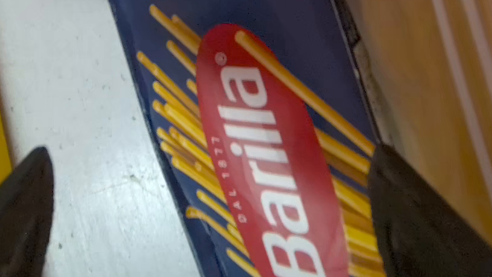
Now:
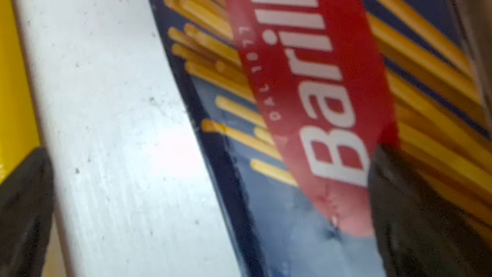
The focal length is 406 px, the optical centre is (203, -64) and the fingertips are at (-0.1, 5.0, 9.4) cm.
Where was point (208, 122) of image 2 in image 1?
[191, 209]
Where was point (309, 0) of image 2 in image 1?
[268, 118]
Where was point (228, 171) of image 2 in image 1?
[210, 255]
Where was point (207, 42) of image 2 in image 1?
[187, 145]
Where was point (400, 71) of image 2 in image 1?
[345, 178]
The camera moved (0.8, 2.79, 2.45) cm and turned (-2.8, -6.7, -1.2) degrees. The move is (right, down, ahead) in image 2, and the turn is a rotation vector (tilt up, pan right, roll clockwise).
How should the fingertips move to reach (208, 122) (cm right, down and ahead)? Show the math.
Same point in image 1: (191, 209)
Lens distortion: small, but non-square pixels can throw off triangulation
Depth ≈ 10.8 cm
Right of the camera ≈ 0.1 cm
Down from the camera ≈ 4.6 cm
From the fingertips = (right, down, depth) − fingertips = (0.1, 4.6, 10.8) − (-0.1, 5.0, 9.4) = (0.2, -0.4, 1.4) cm
Between the fingers? maybe
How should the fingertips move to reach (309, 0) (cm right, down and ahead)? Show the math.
Same point in image 1: (268, 118)
Lens distortion: small, but non-square pixels can throw off triangulation
Depth ≈ 8.8 cm
Right of the camera = (x − centre x) × depth / focal length = (309 − 203) × 8.8 / 406 = 2.3 cm
Down from the camera = (y − centre y) × depth / focal length = (0 − (-64)) × 8.8 / 406 = 1.4 cm
From the fingertips = (right, down, depth) − fingertips = (2.3, 1.4, 8.8) − (-0.1, 5.0, 9.4) = (2.4, -3.6, -0.6) cm
Between the fingers? no
